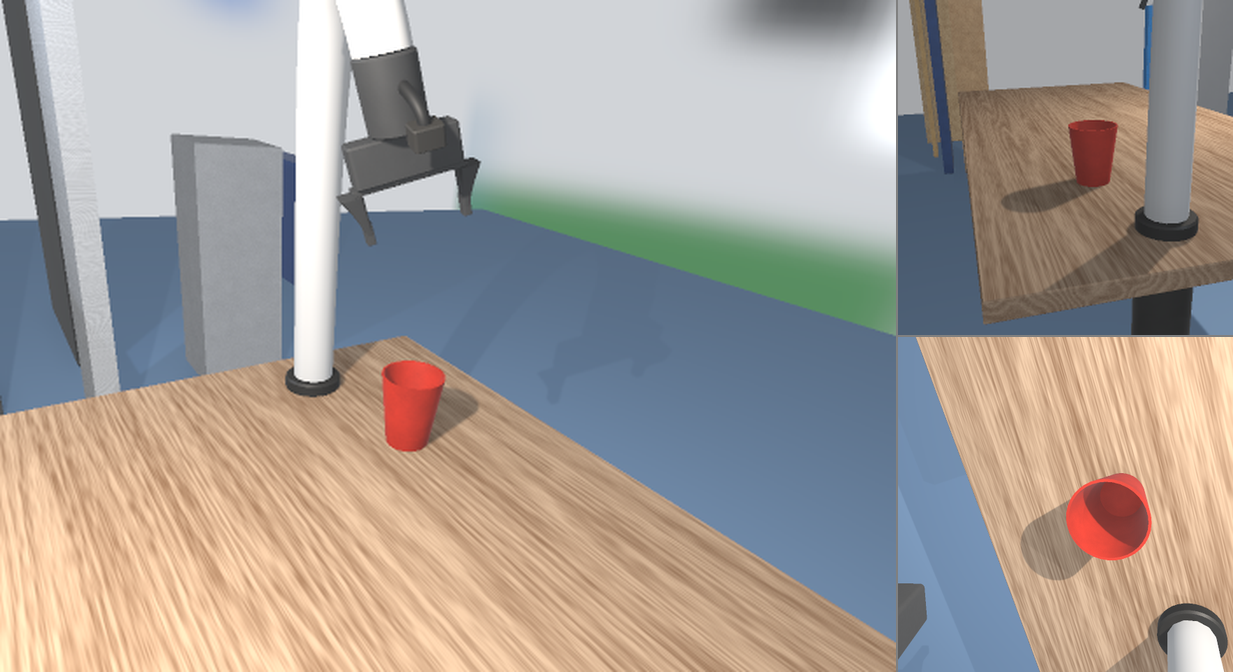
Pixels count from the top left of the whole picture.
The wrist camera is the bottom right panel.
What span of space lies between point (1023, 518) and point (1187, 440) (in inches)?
10.11

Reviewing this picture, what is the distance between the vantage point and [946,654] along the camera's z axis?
64.07 inches

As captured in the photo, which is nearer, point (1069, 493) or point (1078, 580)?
point (1069, 493)

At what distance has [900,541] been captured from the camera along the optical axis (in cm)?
150.7

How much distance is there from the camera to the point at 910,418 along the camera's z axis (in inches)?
50.99

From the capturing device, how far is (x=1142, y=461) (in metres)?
0.408

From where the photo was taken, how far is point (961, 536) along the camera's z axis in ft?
4.541

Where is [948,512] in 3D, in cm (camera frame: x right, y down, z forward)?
(-51.6, 3.2, 136.7)

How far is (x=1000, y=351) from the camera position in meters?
0.425

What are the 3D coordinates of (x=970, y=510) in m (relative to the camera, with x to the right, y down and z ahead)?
(-0.408, 0.025, 1.330)

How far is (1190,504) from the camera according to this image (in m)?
0.405

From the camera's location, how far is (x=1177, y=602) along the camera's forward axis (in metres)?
0.446

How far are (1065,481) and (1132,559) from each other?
146 millimetres

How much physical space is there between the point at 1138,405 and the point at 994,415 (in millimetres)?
204

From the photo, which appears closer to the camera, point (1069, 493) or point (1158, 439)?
point (1158, 439)

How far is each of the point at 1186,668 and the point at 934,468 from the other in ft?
4.091

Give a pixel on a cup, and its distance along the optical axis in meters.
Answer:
(1109, 517), 0.426 meters
